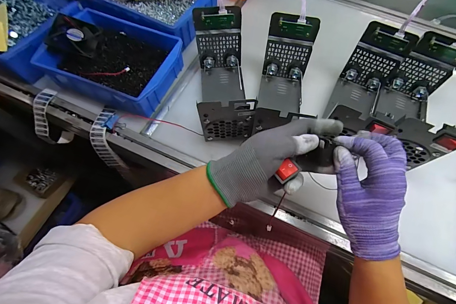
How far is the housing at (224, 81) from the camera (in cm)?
47.7
